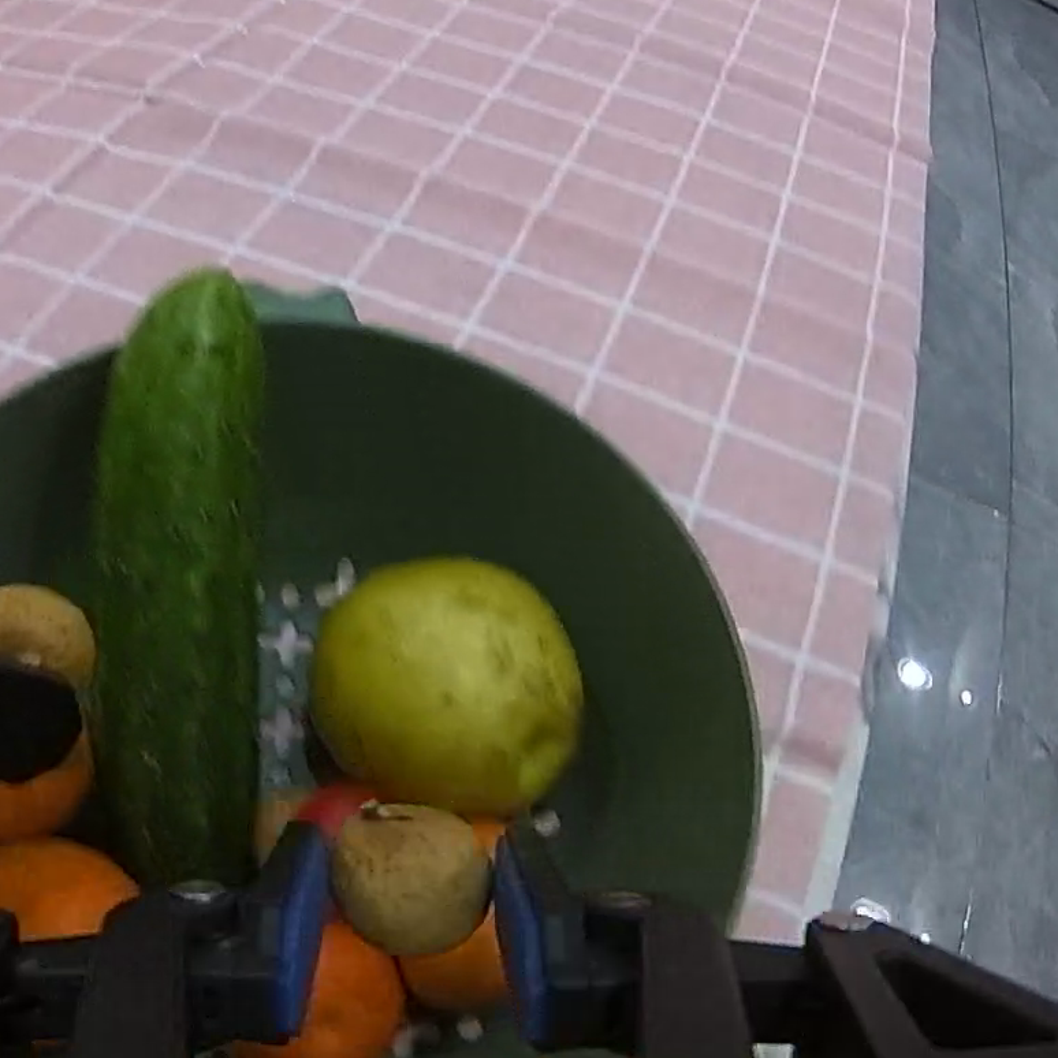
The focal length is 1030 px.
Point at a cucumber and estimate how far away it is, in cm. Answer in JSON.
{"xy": [177, 576], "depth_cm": 20.4}
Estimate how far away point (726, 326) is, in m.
0.36
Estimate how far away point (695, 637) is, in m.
0.21
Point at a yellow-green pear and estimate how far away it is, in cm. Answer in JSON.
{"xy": [446, 682], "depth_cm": 21.5}
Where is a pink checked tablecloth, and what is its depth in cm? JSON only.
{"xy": [401, 55], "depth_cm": 43.4}
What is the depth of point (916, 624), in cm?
79.1
